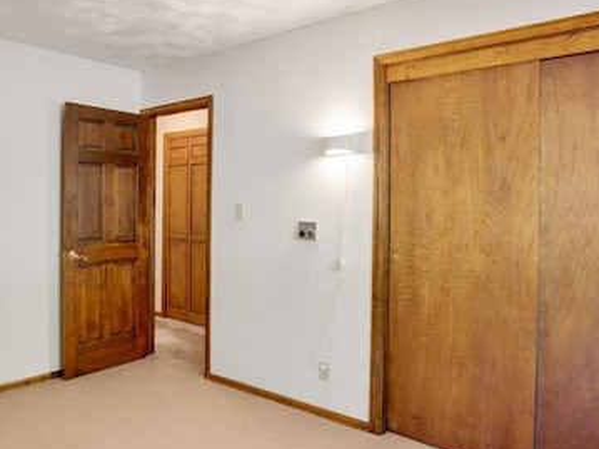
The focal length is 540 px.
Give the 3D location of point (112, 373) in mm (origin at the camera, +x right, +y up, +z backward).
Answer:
(-1455, -1146, -4159)

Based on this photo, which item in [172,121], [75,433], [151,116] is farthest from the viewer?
[172,121]

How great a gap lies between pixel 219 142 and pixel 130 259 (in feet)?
4.18

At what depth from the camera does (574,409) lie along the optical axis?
2.68 m

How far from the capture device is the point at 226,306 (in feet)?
13.1

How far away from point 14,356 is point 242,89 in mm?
2526

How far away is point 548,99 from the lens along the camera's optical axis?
2670 mm

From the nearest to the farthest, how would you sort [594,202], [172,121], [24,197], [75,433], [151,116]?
[594,202], [75,433], [24,197], [151,116], [172,121]

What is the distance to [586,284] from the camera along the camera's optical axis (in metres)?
2.62

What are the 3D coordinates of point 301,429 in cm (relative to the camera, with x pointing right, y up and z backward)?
(0, -120, -324)

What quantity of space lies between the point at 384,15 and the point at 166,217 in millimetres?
3756

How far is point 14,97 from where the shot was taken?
12.1 feet

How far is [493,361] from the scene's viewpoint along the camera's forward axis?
9.42ft

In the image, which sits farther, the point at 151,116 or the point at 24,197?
the point at 151,116

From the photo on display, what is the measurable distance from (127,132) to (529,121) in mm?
3032

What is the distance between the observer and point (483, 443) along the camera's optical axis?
9.57ft

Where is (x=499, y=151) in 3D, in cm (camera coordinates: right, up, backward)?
(101, 38, -280)

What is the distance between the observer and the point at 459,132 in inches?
115

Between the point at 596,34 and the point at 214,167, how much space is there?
2.56 meters

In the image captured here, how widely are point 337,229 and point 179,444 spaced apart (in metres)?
1.52

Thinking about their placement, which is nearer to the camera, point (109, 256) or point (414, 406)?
point (414, 406)

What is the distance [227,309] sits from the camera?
3985 millimetres

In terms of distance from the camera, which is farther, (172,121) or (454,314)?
(172,121)
